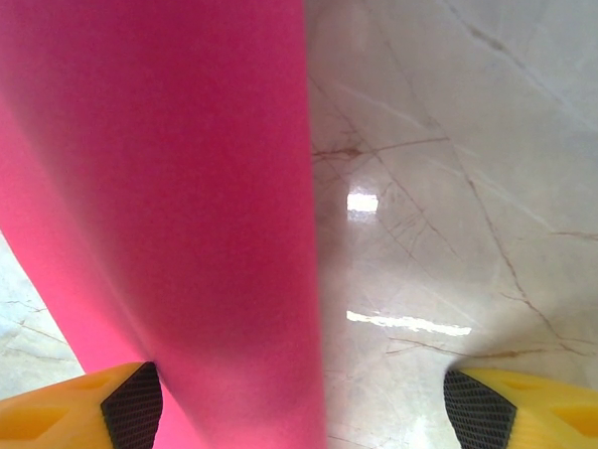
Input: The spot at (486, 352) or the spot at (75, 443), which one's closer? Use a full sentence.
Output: In the depth comparison of the spot at (75, 443) and the spot at (486, 352), the closer one is the spot at (75, 443).
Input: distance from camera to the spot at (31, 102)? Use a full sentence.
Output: Along the camera's viewing axis, the spot at (31, 102) is 6.7 centimetres out.
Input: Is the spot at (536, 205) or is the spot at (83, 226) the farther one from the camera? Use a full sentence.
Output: Measured from the camera, the farther of the spot at (536, 205) and the spot at (83, 226) is the spot at (83, 226).
